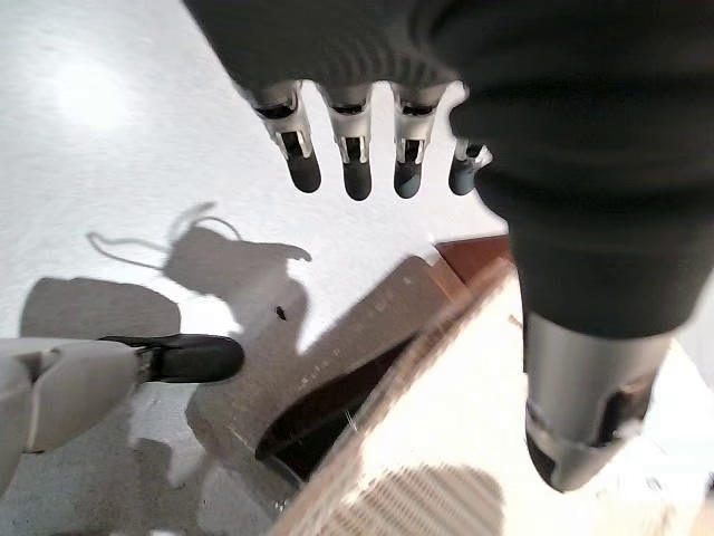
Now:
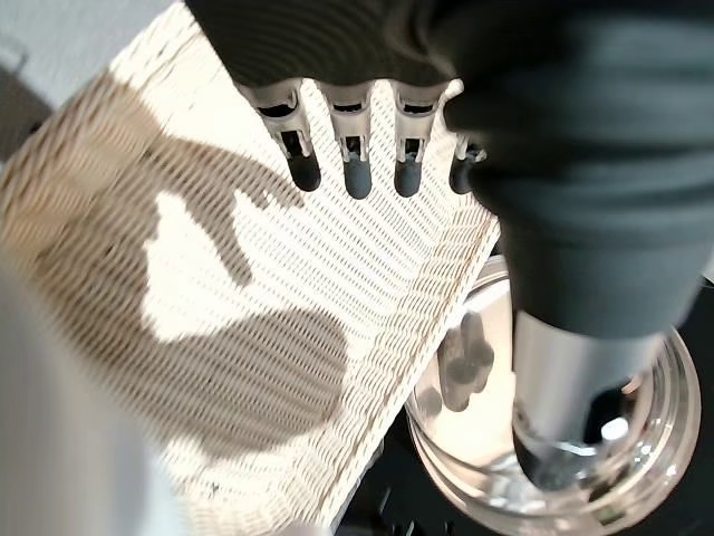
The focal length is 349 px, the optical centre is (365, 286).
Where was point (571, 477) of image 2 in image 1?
on the gripper
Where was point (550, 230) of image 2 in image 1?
on the gripper
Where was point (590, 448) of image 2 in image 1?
on the gripper
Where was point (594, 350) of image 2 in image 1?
on the gripper
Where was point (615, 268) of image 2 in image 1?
on the gripper
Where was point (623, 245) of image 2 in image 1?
on the gripper
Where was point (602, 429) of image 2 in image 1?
on the gripper
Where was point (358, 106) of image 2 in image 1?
on the gripper
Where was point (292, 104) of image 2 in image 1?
on the gripper
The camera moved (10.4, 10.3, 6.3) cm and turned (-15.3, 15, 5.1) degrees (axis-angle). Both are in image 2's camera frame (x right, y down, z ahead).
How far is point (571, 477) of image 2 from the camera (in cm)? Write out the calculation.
Match in image 1: it moves with the camera, so can't triangulate
Depth ≈ 9.9 cm
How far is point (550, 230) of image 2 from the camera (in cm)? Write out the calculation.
Match in image 1: it moves with the camera, so can't triangulate
Depth ≈ 6.2 cm
